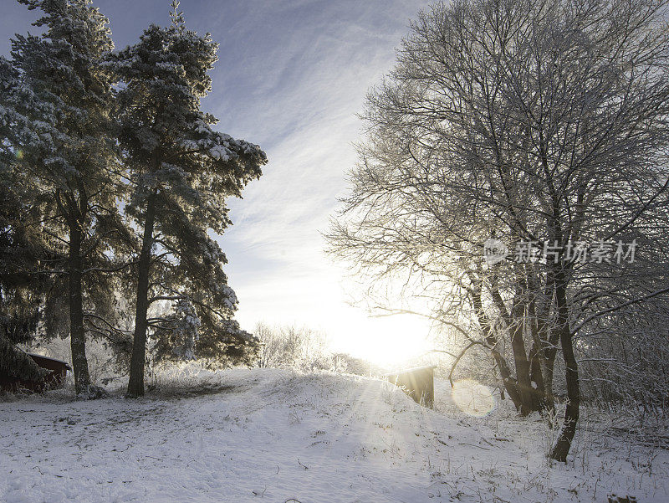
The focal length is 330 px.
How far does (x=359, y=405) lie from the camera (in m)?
8.60

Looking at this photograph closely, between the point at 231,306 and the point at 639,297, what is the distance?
1093 centimetres

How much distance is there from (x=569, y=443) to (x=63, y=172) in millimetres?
13795

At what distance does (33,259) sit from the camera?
1166 cm

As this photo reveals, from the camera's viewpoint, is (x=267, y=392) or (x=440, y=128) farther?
(x=267, y=392)

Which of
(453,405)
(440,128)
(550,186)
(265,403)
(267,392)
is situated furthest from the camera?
(453,405)

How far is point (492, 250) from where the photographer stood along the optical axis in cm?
571

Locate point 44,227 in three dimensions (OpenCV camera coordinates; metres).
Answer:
(-11.27, -0.94, 12.86)

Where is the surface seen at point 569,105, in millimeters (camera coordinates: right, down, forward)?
(3249, -2016, 4582)

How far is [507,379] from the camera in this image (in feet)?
31.4

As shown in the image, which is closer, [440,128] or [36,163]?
[440,128]

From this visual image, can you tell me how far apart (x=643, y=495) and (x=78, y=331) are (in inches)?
581

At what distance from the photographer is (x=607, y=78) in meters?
4.68

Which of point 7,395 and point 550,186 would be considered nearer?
point 550,186

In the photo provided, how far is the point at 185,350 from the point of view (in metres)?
10.6

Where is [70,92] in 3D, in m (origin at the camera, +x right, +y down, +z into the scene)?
(-9.17, -5.52, 11.50)

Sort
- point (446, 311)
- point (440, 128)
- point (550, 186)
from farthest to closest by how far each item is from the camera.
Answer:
point (440, 128)
point (446, 311)
point (550, 186)

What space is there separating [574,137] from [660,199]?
1532 mm

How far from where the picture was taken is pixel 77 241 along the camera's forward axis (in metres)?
12.0

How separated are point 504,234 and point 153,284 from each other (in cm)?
1152

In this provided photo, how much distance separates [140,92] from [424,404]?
13811 mm

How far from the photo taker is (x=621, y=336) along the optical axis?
17.6 feet

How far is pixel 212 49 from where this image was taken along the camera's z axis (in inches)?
482
